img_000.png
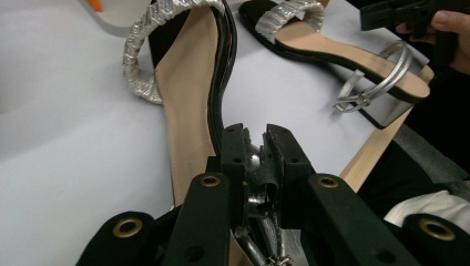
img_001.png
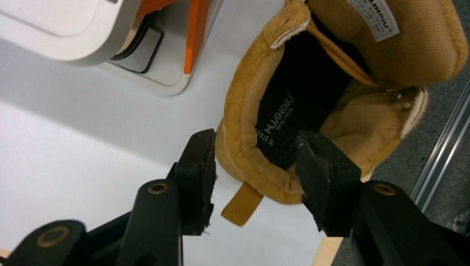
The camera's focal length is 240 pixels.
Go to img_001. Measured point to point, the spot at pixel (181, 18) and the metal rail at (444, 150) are 43 inches apart.
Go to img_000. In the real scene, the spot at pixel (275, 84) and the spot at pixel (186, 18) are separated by 5 inches, point to point.
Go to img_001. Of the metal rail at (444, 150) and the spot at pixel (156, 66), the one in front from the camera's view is the spot at pixel (156, 66).
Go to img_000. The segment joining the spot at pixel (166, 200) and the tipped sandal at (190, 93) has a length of 3 inches.
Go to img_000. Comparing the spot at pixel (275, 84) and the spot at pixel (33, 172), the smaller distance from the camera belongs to the spot at pixel (33, 172).
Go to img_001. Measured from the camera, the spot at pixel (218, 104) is 11 inches away.
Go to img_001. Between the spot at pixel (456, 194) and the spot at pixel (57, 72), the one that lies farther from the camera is the spot at pixel (456, 194).
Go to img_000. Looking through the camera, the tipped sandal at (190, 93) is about 7 inches away.
